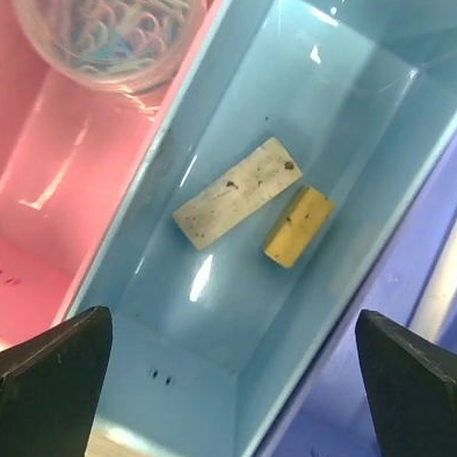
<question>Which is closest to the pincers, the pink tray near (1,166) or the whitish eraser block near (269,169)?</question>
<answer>The whitish eraser block</answer>
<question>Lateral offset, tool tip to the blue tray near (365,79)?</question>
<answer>55 millimetres right</answer>
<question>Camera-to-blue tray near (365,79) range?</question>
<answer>190 millimetres</answer>
